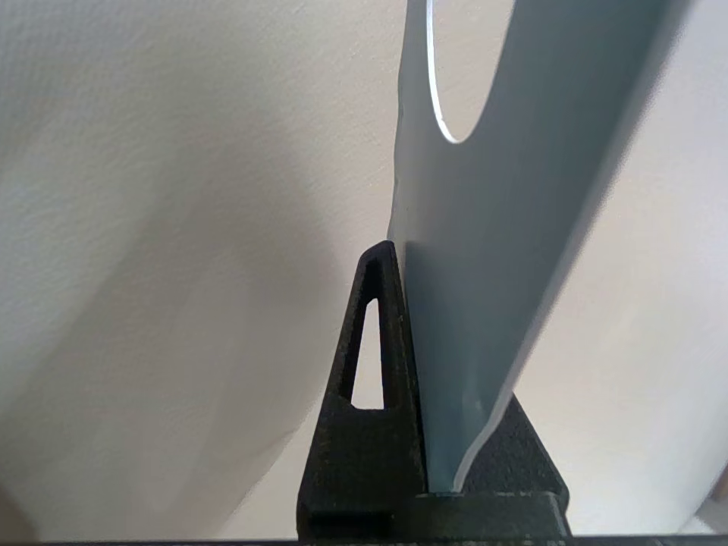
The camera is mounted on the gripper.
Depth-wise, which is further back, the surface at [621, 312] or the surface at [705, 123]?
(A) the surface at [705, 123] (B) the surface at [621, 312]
(B) the surface at [621, 312]
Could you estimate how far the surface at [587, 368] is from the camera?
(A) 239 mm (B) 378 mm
(B) 378 mm
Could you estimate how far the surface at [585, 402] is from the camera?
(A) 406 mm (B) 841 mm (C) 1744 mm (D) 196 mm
(A) 406 mm
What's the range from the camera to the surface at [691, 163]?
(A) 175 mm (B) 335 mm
(B) 335 mm
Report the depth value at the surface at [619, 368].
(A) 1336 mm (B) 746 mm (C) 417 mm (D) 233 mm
(C) 417 mm
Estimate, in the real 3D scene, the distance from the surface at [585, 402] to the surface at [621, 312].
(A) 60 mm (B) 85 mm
(B) 85 mm
